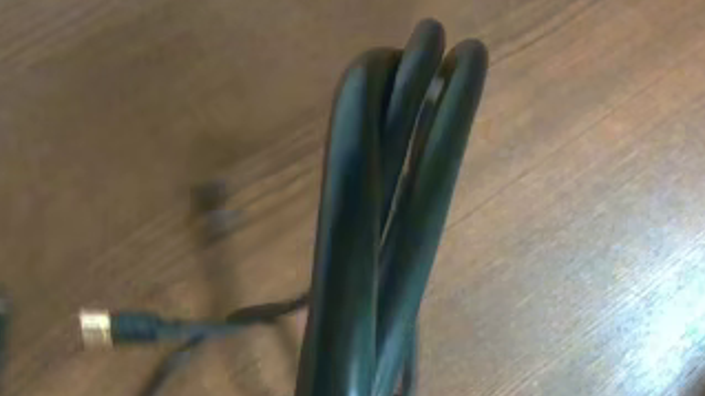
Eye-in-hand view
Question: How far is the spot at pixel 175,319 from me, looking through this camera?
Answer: Approx. 41.7 cm

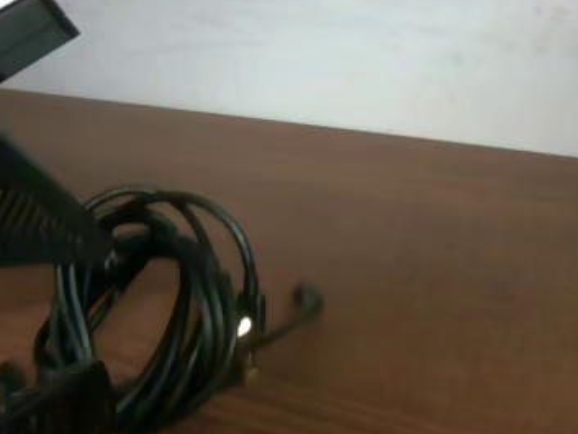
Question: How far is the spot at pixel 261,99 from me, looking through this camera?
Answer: Approx. 67.5 cm

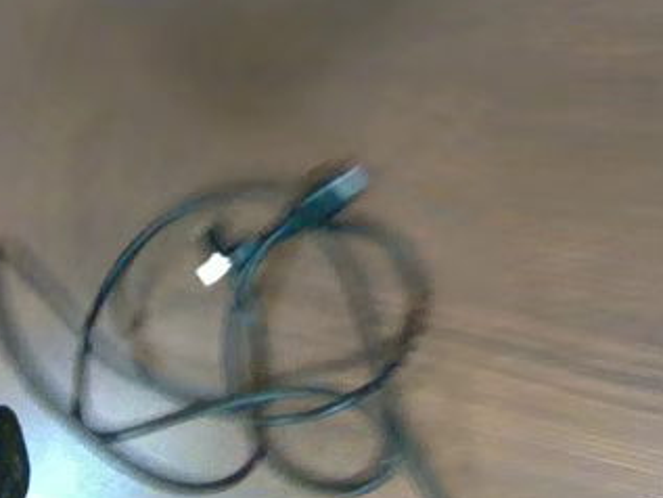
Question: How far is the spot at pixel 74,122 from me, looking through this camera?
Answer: Approx. 49.0 cm

